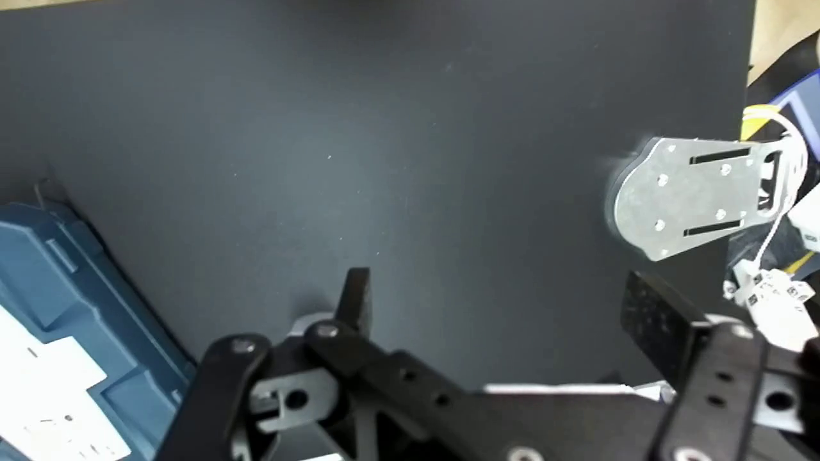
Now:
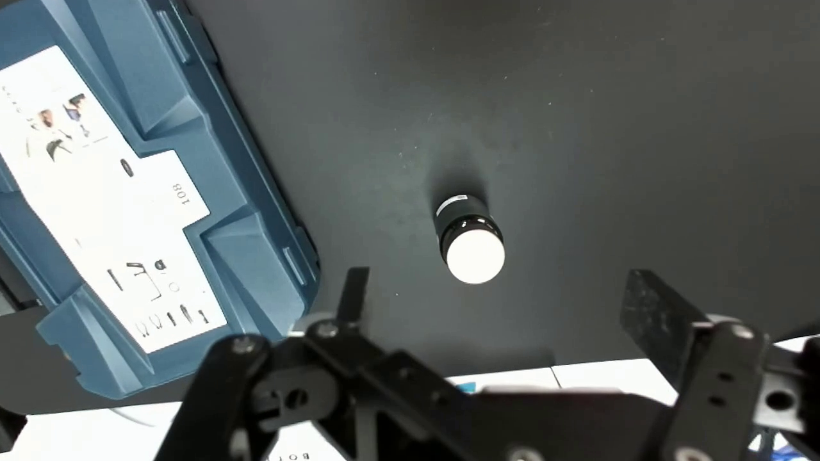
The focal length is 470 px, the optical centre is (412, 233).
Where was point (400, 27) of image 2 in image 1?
[252, 210]
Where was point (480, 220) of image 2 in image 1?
hidden
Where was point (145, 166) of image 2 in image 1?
[48, 350]
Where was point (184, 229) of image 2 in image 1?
[86, 390]
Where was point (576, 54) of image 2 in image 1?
[391, 217]
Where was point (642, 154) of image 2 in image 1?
[452, 278]
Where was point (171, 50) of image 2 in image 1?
[61, 268]
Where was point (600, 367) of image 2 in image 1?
hidden
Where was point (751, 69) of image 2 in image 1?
[519, 215]
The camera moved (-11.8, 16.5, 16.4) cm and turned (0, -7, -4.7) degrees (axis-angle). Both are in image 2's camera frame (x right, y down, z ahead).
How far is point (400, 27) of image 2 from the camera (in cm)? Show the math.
In image 1: (252, 210)
Lens distortion: small
With the camera's turn undone = (252, 210) rotated by (0, 7, 4.7) degrees = (316, 200)
Parallax in y = 200 - 27 = 173 px
Pixels from centre = 200 - 233 = -33 px
Depth = (focal length · move down - pixels from centre · move ahead) / parallax = (470 · 16.5 - (-33) · 16.4) / 173 = (7755 - (-541.2)) / 173 = 8296.2 / 173 = 48.0 cm
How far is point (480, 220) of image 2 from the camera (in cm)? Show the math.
In image 1: hidden, so can't triangulate
Estimated depth ≈ 45.0 cm
